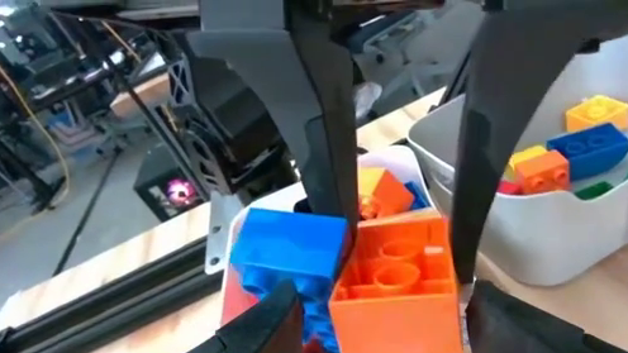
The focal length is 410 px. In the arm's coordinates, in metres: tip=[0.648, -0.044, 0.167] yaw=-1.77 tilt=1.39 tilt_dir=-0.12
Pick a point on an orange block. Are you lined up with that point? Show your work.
Orange block: at (394, 299)
Going straight down, the gripper lands at: (383, 303)
Error right in the image ≈ 0.004 m
Error up in the image ≈ -0.006 m
Image right, in the arm's axes = (cos(yaw), sin(yaw)) = (cos(-1.77), sin(-1.77)) = (-0.198, -0.980)
Image up, in the arm's axes = (-sin(yaw), cos(yaw)) = (0.980, -0.198)
Move = error right × image right + error up × image up = 0.004 × (-0.198, -0.980) + (-0.006) × (0.980, -0.198) = (-0.007, -0.003) m
Target = tip + move = (0.648, -0.044) + (-0.007, -0.003) = (0.641, -0.047) m
Distance to move = √((-0.007)² + (-0.003)²) = 0.008 m
Lined up (within 0.02 m)? 0.008 < 0.02, so yes
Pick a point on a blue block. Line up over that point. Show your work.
Blue block: at (593, 147)
Going straight down, the gripper lands at: (383, 303)
Error right in the image ≈ 0.142 m
Error up in the image ≈ 0.199 m
Image right, in the arm's axes = (cos(yaw), sin(yaw)) = (cos(-1.77), sin(-1.77)) = (-0.198, -0.980)
Image up, in the arm's axes = (-sin(yaw), cos(yaw)) = (0.980, -0.198)
Move = error right × image right + error up × image up = 0.142 × (-0.198, -0.980) + 0.199 × (0.980, -0.198) = (0.167, -0.179) m
Target = tip + move = (0.648, -0.044) + (0.167, -0.179) = (0.815, -0.223) m
Distance to move = √(0.167² + (-0.179)²) = 0.245 m
Lined up already (within 0.02 m)? 0.245 ≥ 0.02, so no
